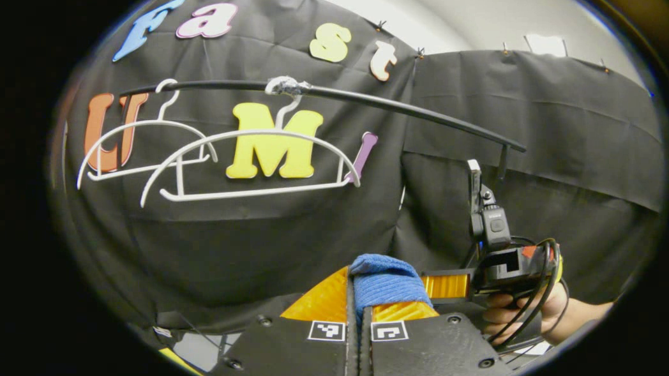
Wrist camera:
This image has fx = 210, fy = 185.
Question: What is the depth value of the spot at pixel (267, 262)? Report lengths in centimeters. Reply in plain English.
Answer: The depth of the spot at pixel (267, 262) is 79.6 centimetres.

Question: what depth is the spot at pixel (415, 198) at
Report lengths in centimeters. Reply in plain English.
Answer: The distance between the lens and the spot at pixel (415, 198) is 100.2 centimetres.

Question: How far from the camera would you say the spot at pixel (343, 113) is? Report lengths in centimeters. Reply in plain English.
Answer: From the lens, the spot at pixel (343, 113) is about 76.8 centimetres away.

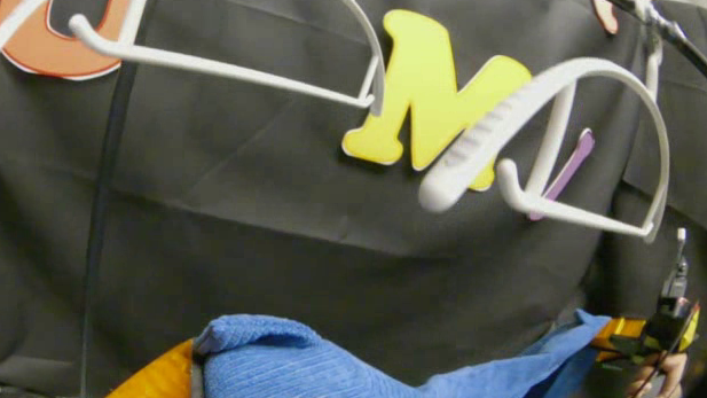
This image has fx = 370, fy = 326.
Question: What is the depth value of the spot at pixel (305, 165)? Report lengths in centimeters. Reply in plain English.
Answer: The depth of the spot at pixel (305, 165) is 57.1 centimetres.

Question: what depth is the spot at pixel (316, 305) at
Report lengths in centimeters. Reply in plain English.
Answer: The distance between the lens and the spot at pixel (316, 305) is 72.2 centimetres.

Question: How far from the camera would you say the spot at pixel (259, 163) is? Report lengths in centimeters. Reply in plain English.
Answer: From the lens, the spot at pixel (259, 163) is about 54.2 centimetres away.

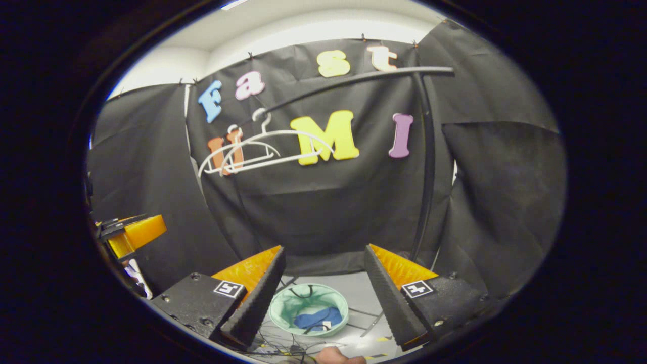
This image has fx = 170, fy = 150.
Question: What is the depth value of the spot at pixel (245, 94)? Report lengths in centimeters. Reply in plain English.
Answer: The depth of the spot at pixel (245, 94) is 76.2 centimetres.

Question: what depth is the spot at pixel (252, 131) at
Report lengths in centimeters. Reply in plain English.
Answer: The distance between the lens and the spot at pixel (252, 131) is 85.0 centimetres.

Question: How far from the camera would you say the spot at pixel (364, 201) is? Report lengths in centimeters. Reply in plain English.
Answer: From the lens, the spot at pixel (364, 201) is about 101.5 centimetres away.

